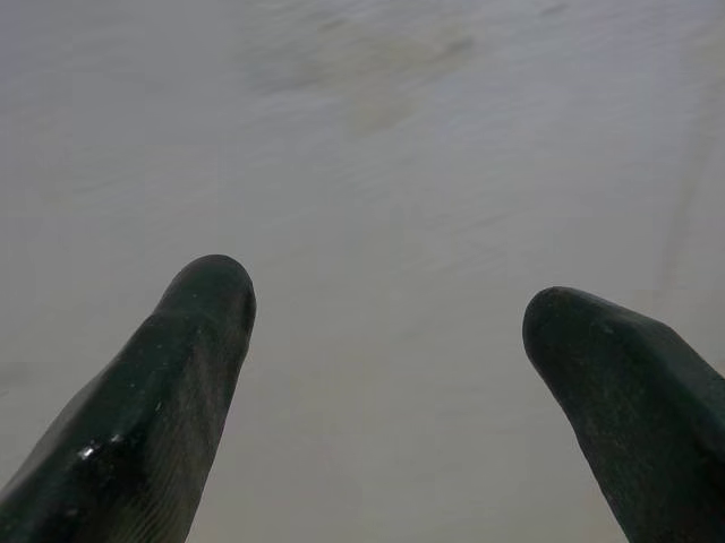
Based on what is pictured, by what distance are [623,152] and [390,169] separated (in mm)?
163

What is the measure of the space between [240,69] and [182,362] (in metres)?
0.186

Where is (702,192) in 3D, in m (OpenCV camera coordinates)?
(0.252, -0.053, 0.340)

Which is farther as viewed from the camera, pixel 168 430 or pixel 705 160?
pixel 705 160

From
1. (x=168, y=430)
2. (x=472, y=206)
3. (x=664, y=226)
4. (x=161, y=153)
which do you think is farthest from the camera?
(x=664, y=226)

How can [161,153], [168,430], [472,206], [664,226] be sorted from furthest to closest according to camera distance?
[664,226]
[472,206]
[161,153]
[168,430]

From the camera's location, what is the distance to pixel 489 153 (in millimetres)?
276

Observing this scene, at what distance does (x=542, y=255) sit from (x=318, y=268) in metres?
0.161

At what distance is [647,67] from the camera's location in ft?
0.906

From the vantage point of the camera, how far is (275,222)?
0.852 ft

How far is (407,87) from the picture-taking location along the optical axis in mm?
243

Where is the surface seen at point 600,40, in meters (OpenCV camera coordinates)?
(0.134, -0.126, 0.259)

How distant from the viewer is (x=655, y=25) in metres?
0.264

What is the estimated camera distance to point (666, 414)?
6.3 centimetres

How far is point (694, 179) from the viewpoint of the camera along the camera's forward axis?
0.332m

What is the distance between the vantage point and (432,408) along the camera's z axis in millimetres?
376

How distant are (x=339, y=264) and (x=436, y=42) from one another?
0.441ft

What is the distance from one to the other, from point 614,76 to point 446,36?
0.371 feet

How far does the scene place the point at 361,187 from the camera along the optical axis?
0.868ft

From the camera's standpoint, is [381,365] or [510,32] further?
[381,365]

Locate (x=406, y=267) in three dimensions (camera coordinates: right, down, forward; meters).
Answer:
(0.027, 0.002, 0.301)

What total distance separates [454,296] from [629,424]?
25.5 cm

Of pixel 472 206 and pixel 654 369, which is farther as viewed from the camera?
pixel 472 206
